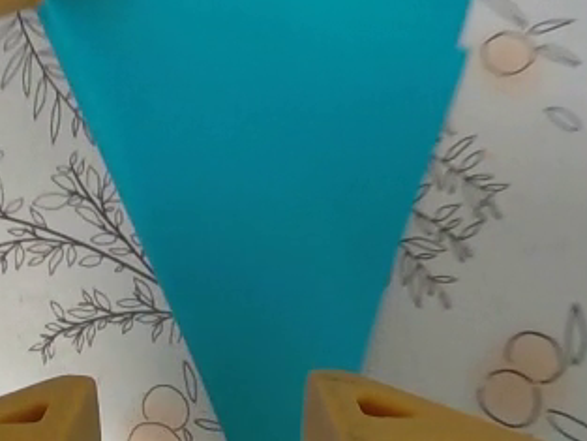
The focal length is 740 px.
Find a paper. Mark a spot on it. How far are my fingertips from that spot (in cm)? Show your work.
Where the fingertips would meet: pixel (201, 412), depth: about 9.4 cm
Paper: pixel (308, 14), depth: about 13.5 cm
Ahead = object depth - fingertip depth = 13.5 - 9.4 = 4.1 cm
Right of the fingertips: about 2.0 cm
Down from the fingertips: about -5.8 cm
Straight-line distance = sqrt(ahead^2 + right^2 + down^2) = sqrt(4.1^2 + 2.0^2 + (-5.8)^2) = 7.4 cm
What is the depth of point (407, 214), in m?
0.130
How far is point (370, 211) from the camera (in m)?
0.131
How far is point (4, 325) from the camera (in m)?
0.142
